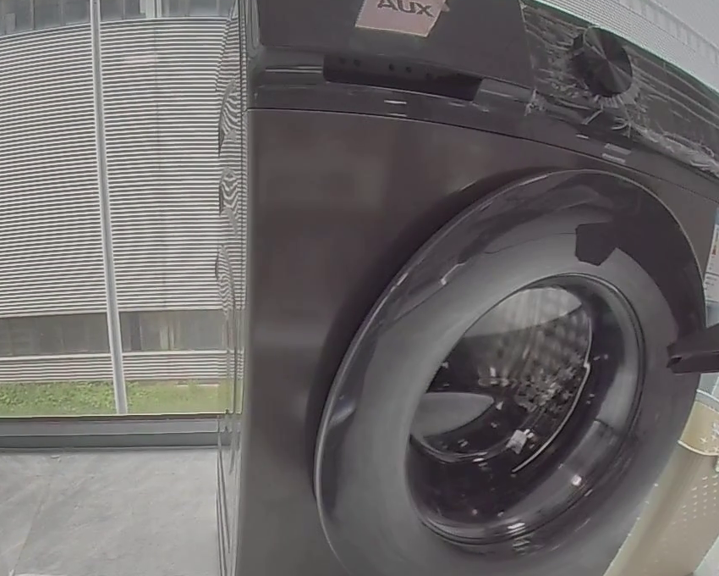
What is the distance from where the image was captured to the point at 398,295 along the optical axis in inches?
13.97

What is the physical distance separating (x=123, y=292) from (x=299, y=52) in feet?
2.879

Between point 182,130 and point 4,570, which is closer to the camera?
point 4,570

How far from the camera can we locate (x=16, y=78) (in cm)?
77.4

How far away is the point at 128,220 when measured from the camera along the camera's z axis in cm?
94.1

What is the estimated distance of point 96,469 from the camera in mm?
861

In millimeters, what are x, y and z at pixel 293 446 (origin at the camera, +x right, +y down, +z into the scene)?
(-52, 134, 361)

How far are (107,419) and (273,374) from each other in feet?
3.076

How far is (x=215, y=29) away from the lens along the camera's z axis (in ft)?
3.058

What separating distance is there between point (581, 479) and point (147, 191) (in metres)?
0.979

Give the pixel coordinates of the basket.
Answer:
(690, 506)

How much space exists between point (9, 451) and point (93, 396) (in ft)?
0.935

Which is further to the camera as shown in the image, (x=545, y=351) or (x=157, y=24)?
(x=157, y=24)

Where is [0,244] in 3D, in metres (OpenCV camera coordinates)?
(-0.829, -0.149, 0.825)

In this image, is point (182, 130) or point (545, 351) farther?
point (182, 130)

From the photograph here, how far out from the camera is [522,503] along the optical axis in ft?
1.641

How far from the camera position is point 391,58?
30.9cm

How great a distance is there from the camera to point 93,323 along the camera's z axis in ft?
3.130
